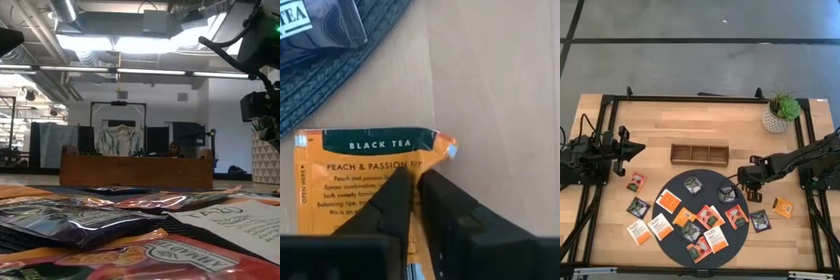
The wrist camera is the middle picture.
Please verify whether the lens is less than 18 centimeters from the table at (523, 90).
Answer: Yes.
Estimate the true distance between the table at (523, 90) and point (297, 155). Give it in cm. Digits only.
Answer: 8.2
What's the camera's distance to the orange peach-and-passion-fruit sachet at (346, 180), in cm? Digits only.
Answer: 9.4
